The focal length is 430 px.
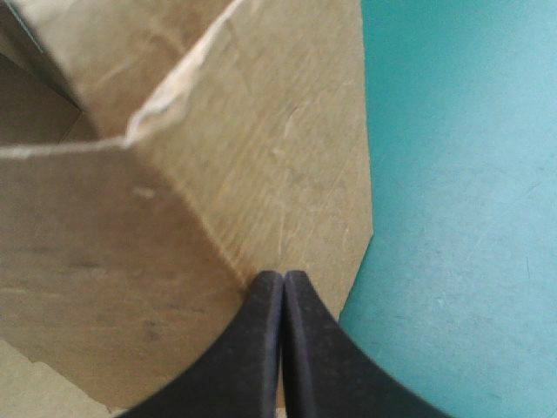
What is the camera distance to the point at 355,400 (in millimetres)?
64

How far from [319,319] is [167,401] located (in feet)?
0.13

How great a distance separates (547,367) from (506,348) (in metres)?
0.02

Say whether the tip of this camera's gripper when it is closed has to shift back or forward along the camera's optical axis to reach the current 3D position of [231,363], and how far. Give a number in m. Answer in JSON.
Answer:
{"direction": "back", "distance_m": 0.048}

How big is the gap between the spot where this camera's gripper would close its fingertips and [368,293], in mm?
138

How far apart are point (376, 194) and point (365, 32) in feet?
0.42

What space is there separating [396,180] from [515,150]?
0.07 m

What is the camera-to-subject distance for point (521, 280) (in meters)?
0.23

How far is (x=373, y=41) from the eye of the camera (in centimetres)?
31.1

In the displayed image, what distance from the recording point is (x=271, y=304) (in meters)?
0.10

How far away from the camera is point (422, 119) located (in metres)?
0.28

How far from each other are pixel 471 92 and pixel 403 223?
96 mm

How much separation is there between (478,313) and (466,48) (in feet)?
0.56

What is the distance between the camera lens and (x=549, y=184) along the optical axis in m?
0.24

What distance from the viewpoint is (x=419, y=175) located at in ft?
0.87

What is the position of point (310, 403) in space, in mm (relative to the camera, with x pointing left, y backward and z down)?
(-5, -62, 31)

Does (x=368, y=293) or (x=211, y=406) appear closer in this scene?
(x=211, y=406)

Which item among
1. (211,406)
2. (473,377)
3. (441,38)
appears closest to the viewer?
(211,406)

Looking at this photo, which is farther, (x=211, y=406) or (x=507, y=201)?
(x=507, y=201)

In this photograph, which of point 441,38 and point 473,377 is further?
point 441,38

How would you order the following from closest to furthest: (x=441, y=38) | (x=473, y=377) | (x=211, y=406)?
(x=211, y=406)
(x=473, y=377)
(x=441, y=38)

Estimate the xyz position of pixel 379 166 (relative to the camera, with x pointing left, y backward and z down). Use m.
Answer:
(-0.065, -0.275, -0.014)

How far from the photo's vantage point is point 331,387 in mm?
67

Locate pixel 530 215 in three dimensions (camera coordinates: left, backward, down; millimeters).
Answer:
(-138, -238, 15)

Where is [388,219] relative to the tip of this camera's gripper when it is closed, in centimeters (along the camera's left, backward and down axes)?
(-6.6, -13.8, -1.3)

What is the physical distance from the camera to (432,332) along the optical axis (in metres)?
0.23

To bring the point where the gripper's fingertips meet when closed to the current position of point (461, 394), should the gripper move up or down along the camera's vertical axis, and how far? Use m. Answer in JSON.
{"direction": "down", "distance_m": 0.070}
